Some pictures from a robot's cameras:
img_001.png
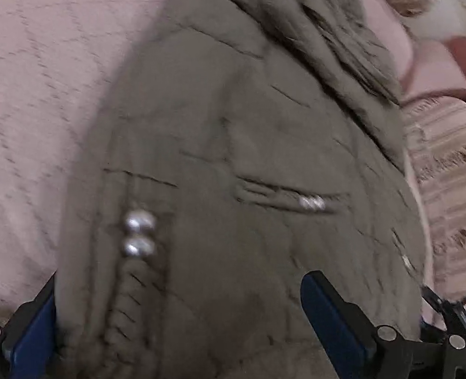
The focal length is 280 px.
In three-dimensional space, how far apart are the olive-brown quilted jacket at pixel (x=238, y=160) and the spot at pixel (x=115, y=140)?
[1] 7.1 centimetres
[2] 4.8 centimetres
1
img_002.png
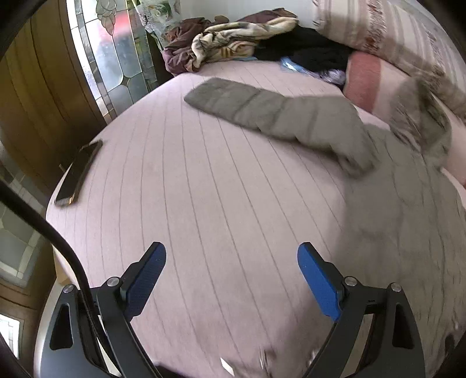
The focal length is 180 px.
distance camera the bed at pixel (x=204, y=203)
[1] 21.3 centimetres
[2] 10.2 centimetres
1
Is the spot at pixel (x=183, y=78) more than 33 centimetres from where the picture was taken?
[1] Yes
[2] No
1
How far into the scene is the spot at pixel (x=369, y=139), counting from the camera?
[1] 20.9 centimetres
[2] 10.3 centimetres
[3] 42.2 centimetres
1
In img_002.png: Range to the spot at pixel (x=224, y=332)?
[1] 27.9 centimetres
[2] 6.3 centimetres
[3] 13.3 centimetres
3
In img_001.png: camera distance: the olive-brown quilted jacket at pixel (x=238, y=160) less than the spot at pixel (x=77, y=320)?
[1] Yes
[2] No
2
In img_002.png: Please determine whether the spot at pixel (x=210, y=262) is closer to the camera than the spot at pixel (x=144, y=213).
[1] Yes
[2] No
1
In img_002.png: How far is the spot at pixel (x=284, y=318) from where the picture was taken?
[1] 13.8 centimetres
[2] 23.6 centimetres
1
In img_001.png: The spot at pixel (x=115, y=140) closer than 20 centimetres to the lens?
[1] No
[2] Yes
2
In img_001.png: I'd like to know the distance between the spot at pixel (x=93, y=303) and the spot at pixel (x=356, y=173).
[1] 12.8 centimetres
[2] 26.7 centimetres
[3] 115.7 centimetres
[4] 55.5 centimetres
2
